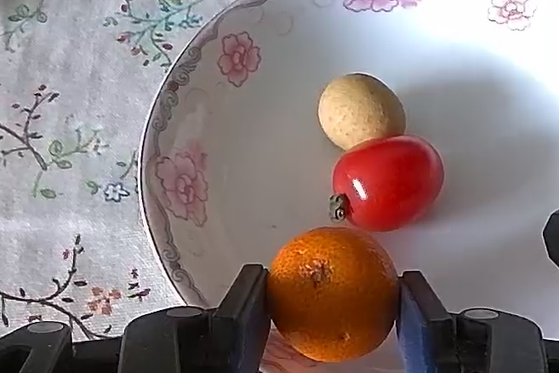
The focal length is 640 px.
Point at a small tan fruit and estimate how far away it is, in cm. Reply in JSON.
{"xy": [362, 111], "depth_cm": 20.6}
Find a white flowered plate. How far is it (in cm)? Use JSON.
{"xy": [510, 93], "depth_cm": 23.7}
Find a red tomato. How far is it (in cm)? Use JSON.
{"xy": [389, 182], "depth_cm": 18.8}
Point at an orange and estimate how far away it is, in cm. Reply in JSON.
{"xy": [333, 295], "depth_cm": 13.5}
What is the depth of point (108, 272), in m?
0.20
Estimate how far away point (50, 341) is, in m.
0.09
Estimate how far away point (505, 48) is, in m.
0.24
